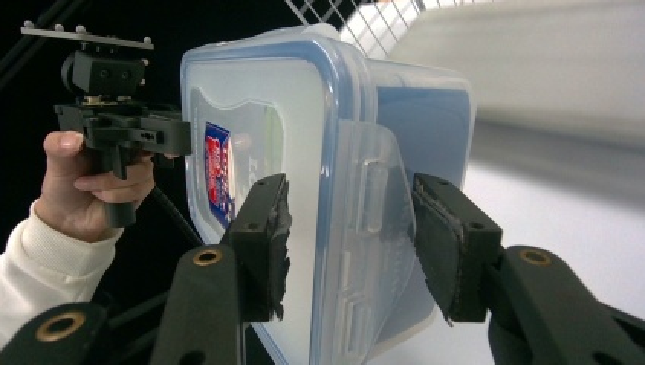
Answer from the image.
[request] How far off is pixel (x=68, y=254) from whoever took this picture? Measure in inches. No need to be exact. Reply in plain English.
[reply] The image puts pixel (x=68, y=254) at a depth of 12 inches.
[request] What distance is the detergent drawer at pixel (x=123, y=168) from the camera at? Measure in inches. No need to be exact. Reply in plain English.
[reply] I can't tell, because I don't see any detergent drawer.
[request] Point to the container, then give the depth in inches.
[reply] (x=260, y=113), 6 inches
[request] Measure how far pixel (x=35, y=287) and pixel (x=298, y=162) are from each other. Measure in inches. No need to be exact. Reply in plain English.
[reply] The distance of pixel (x=35, y=287) from pixel (x=298, y=162) is about 14 inches.
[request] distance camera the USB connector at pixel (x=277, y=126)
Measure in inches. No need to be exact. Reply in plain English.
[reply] The camera can't see the USB connector from here.
